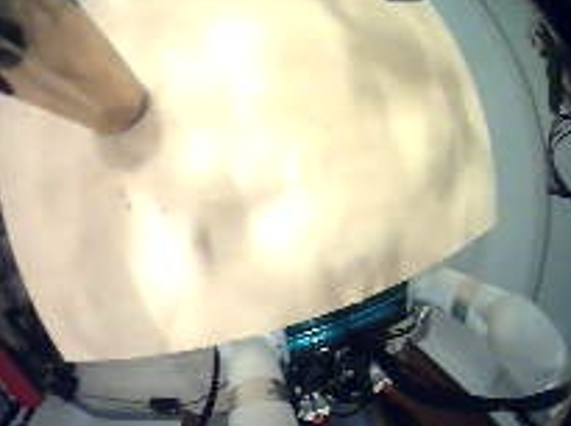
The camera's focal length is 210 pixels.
Query: Say the depth of the point at <107, 366>.
A) 0.171 m
B) 0.079 m
C) 0.801 m
D) 0.371 m
Result: C
Query: Give the depth of the point at <313, 410> relative to the camera.
A) 0.457 m
B) 0.817 m
Result: A
Query: Can you estimate how far the point at <310, 204> is from the point at <107, 366>?
A) 0.514 m
B) 0.910 m
C) 1.612 m
Result: C
Query: What distance separates the point at <235, 405> from the camera?
A) 0.213 m
B) 0.464 m
Result: A
Query: does the point at <87, 366> exceed 0.49 m in distance from the camera
A) No
B) Yes
Result: B
Query: What depth would a depth sensor at the camera report for the point at <274, 68>?
A) 1.759 m
B) 0.534 m
C) 0.969 m
D) 0.294 m
Result: D
Query: Is the point at <310, 204> less than 0.7 m from the camera?
A) No
B) Yes
Result: B
